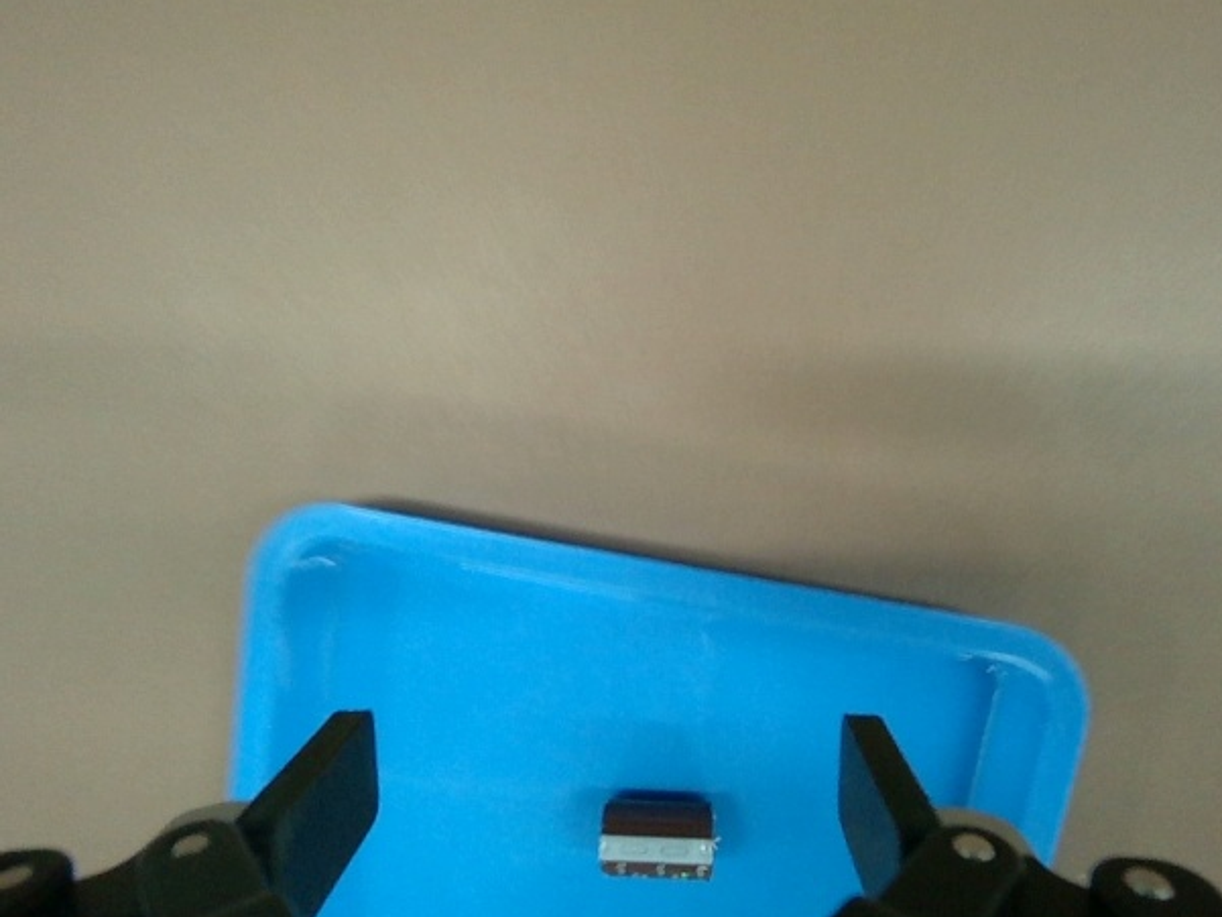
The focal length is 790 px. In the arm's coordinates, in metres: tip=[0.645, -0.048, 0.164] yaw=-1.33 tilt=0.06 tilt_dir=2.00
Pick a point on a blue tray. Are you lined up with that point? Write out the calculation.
Blue tray: at (539, 676)
Going straight down, the gripper lands at: (650, 589)
Offset right in the picture ≈ -0.050 m
Offset up in the picture ≈ -0.047 m
Picture right, in the arm's axes = (cos(yaw), sin(yaw)) = (cos(-1.33), sin(-1.33)) = (0.238, -0.971)
Picture up, in the arm's axes = (-sin(yaw), cos(yaw)) = (0.971, 0.238)
Move = offset right × picture right + offset up × picture up = -0.050 × (0.238, -0.971) + (-0.047) × (0.971, 0.238) = (-0.058, 0.037) m
New position = tip + move = (0.645, -0.048) + (-0.058, 0.037) = (0.587, -0.011) m
Length of the move = √((-0.058)² + 0.037²) = 0.069 m
Lined up (within 0.02 m)? 0.069 ≥ 0.02, so no
